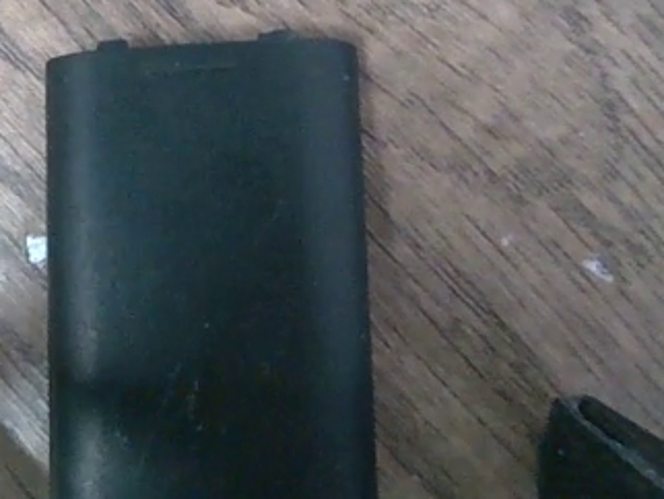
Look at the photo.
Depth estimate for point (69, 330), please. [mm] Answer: 97 millimetres
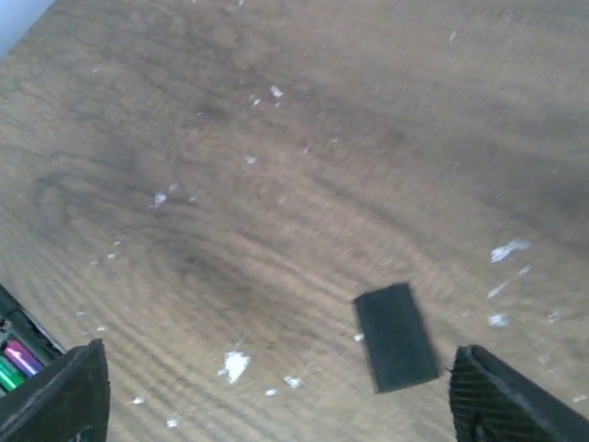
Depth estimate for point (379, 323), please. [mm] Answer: 312 millimetres
